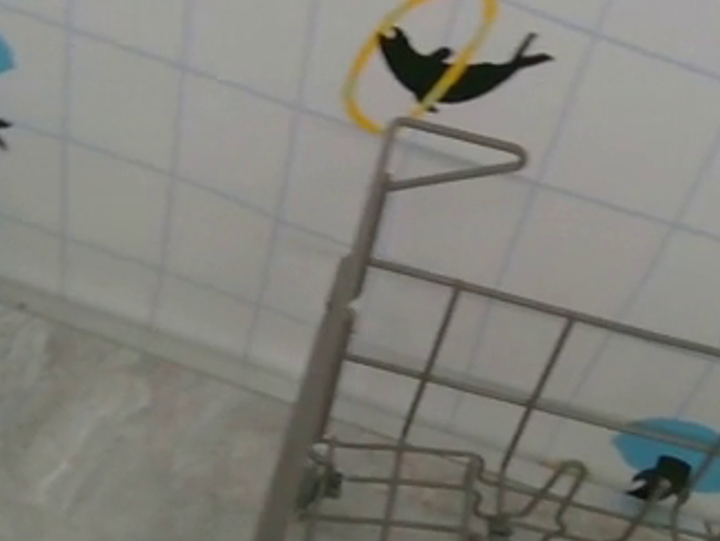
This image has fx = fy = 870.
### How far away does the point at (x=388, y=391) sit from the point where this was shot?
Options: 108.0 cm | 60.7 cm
60.7 cm

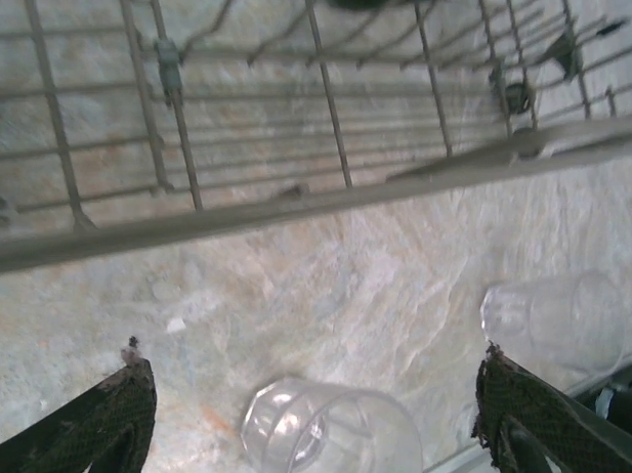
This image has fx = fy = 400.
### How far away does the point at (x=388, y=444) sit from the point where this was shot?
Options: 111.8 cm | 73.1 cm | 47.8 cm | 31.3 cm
31.3 cm

